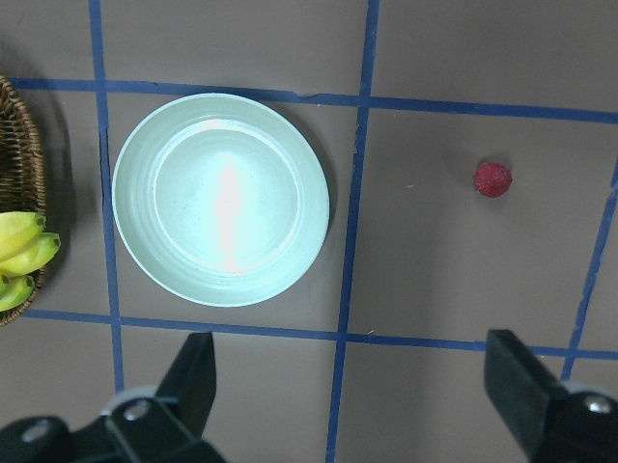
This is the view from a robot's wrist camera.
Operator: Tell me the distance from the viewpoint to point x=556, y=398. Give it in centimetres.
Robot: Estimated at 10.6 cm.
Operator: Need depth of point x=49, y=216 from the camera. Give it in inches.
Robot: 17.3 in, roughly.
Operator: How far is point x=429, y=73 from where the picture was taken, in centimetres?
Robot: Roughly 39.0 cm.
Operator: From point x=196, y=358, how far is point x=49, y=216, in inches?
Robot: Best guess: 15.3 in.
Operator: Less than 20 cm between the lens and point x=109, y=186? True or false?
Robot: False
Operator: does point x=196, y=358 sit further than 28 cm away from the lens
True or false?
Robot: False
